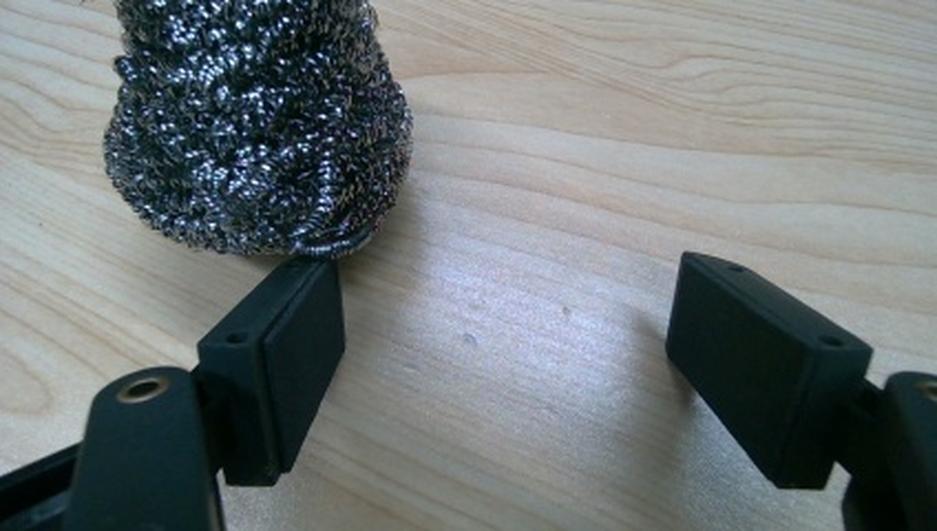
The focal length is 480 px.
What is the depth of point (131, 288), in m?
0.114
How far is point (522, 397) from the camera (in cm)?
10.3
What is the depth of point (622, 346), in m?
0.109
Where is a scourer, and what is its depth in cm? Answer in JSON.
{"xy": [259, 133], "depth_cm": 7.7}
